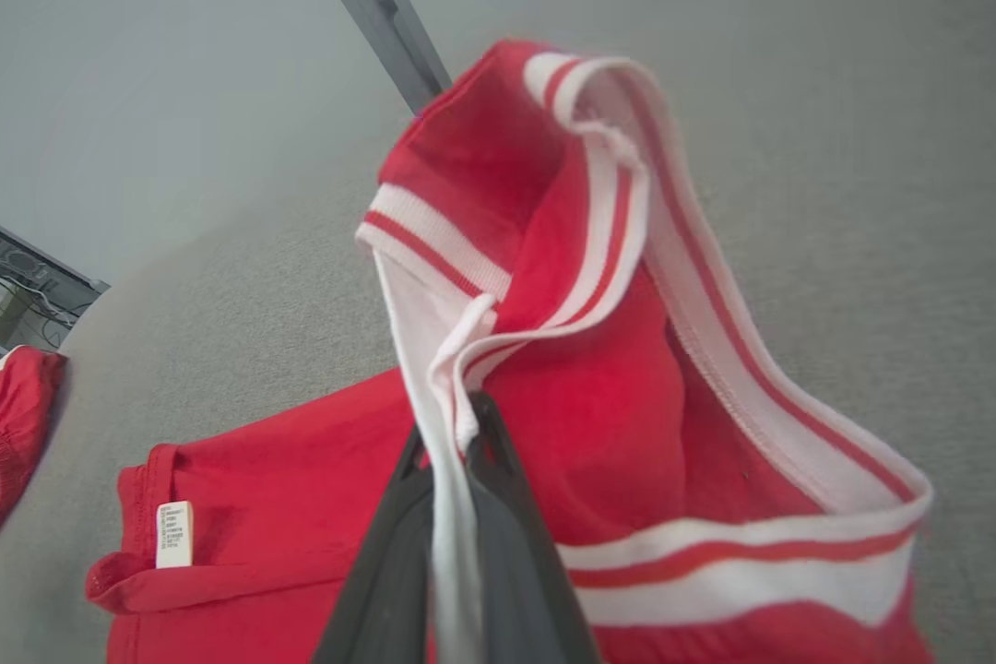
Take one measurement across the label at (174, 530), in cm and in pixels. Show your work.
Physical size ≈ 3.1 cm
Edge pixels: (173, 566), (175, 501)
Size in the image = √((175 − 173)² + (566 − 501)²) = 65 px
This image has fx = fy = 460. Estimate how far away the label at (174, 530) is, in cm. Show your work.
Distance = focal length × physical size ÷ size in the image = 460 × 3.1 ÷ 65 = 21.9 cm
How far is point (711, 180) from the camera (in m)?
0.200
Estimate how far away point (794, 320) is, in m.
0.160
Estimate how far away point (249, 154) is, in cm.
73.3
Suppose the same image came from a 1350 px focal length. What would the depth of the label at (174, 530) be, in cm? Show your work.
Distance = focal length × physical size ÷ size in the image = 1350 × 3.1 ÷ 65 = 64.4 cm
